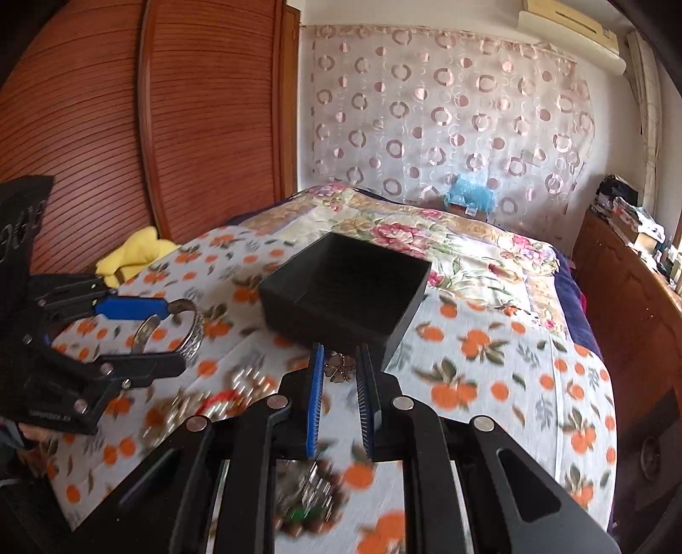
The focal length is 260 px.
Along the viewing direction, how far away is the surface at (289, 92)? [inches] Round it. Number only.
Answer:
68
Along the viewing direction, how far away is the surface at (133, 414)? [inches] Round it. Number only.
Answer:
7
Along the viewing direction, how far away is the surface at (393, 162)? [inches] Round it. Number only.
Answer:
74
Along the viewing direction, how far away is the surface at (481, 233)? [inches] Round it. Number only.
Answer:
44
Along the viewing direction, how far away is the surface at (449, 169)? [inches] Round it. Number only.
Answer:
68
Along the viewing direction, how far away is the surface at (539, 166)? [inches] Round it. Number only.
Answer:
52
